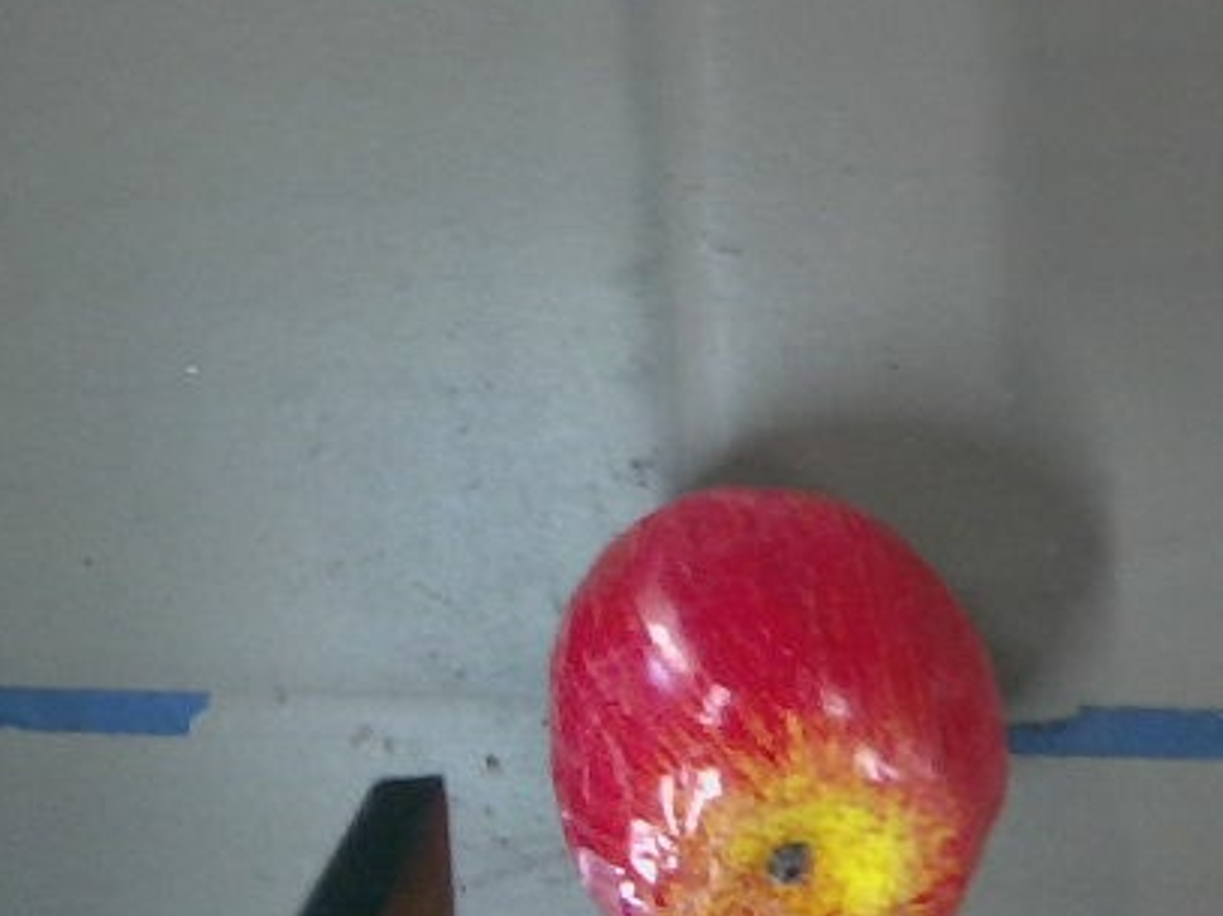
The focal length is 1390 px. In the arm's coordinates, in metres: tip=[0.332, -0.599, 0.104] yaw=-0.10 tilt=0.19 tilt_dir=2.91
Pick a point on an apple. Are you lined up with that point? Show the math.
Apple: pixel (776, 704)
Going straight down, the gripper lands at: (905, 657)
Offset right in the image ≈ -0.019 m
Offset up in the image ≈ -0.006 m
Image right, in the arm's axes = (cos(yaw), sin(yaw)) = (cos(-0.10), sin(-0.10)) = (0.995, -0.100)
Image up, in the arm's axes = (-sin(yaw), cos(yaw)) = (0.100, 0.995)
Move = offset right * image right + offset up * image up = -0.019 * (0.995, -0.100) + (-0.006) * (0.100, 0.995) = (-0.020, -0.004) m
Goal = tip + move = (0.332, -0.599) + (-0.020, -0.004) = (0.312, -0.603) m
Length of the move = sqrt((-0.020)^2 + (-0.004)^2) = 0.02040 m
Lined up (within 0.02 m)? 0.02040 >= 0.02, so no
